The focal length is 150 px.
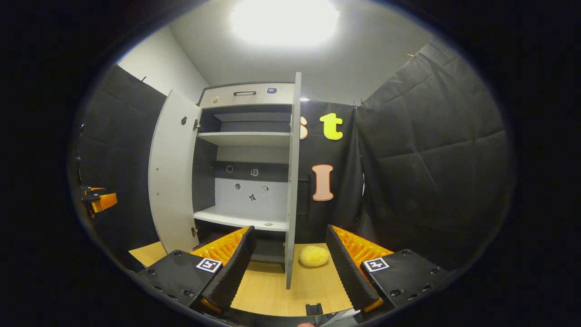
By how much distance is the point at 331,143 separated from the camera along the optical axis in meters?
1.136

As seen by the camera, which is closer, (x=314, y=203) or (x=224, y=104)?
(x=224, y=104)

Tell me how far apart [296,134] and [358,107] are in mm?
1147

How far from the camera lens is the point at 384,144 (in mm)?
756

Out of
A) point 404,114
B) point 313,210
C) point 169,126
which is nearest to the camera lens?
point 169,126

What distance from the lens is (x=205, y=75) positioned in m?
1.479

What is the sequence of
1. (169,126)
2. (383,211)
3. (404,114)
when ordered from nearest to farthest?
1. (169,126)
2. (404,114)
3. (383,211)

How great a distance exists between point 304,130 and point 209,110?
2.491 feet

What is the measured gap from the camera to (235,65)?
1.342 m

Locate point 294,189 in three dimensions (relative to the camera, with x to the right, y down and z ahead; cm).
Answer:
(0.7, 5.5, 30.8)

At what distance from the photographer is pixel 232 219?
595 millimetres

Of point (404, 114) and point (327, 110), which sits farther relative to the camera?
point (327, 110)

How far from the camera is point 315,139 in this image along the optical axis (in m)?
1.139

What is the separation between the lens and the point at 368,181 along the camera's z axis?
3.168 feet

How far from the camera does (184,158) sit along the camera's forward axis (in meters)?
0.487

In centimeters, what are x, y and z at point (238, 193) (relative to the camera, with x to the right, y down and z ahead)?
(-31.0, 17.6, 79.1)

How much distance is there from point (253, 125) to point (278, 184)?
43.4cm

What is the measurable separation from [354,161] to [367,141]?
217 millimetres

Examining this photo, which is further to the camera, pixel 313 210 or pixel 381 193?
pixel 313 210

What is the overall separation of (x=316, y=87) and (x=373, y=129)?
899 mm

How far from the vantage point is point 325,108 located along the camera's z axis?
119.7 cm

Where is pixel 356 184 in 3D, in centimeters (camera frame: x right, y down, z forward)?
(51.2, 15.7, 105.2)

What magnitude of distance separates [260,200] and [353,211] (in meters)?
0.729
